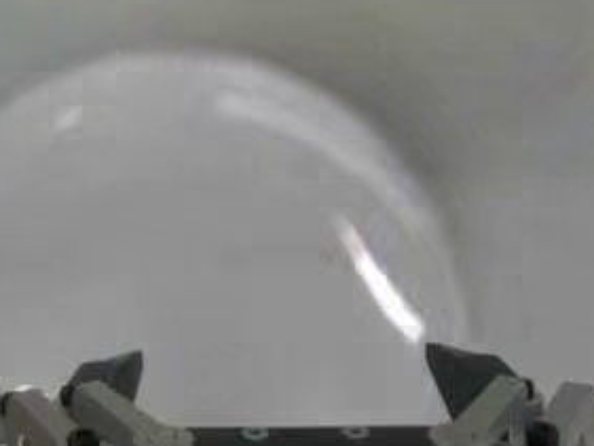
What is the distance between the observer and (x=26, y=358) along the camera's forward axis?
370 mm

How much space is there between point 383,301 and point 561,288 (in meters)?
0.110

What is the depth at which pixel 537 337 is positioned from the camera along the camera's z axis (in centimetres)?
41.9

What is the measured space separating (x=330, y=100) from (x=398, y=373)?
0.516 feet

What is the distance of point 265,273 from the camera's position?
388 mm

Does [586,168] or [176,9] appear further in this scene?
[586,168]

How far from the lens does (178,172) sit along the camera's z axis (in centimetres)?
37.5

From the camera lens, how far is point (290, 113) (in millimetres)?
371

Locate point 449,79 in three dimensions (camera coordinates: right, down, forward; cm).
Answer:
(8.7, -8.3, 40.7)

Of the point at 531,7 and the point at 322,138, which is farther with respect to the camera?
the point at 531,7

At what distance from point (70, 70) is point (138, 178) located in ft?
0.237

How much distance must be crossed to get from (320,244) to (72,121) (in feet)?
0.487

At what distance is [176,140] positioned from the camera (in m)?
0.370

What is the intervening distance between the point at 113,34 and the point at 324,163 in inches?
5.42

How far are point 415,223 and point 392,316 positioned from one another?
0.180ft

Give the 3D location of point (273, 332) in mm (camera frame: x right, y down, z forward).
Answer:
(-14, 61, 391)

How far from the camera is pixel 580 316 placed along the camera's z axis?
0.423m

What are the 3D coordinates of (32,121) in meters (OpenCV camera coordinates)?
(-0.137, -0.052, 0.350)

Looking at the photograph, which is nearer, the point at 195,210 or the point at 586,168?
the point at 195,210

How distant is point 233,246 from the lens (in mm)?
385

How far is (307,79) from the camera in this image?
15.58 inches
